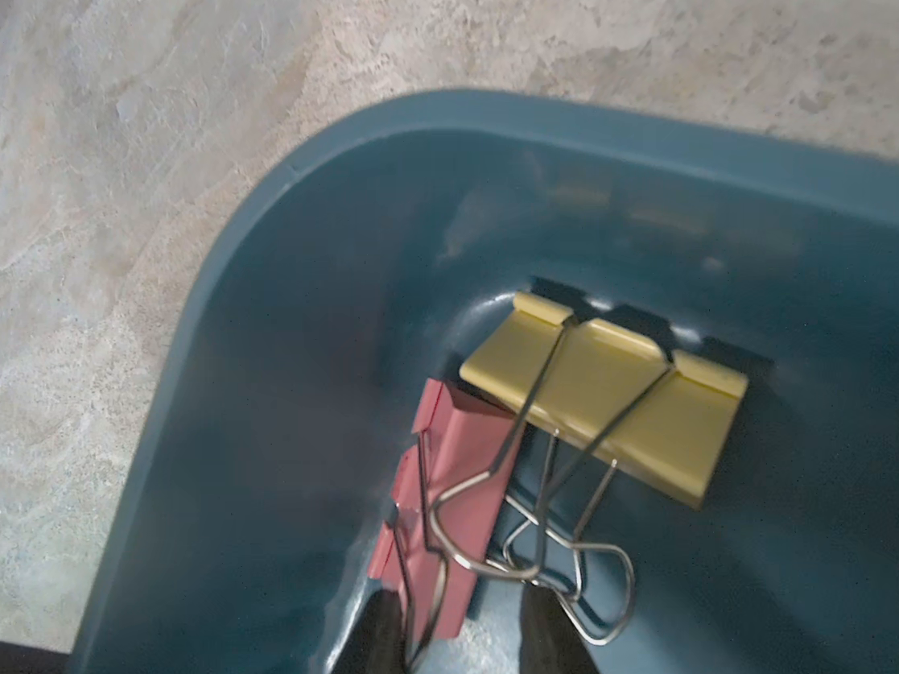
The distance from the fingertips to the pink clip @ x=451, y=485 is 3cm.
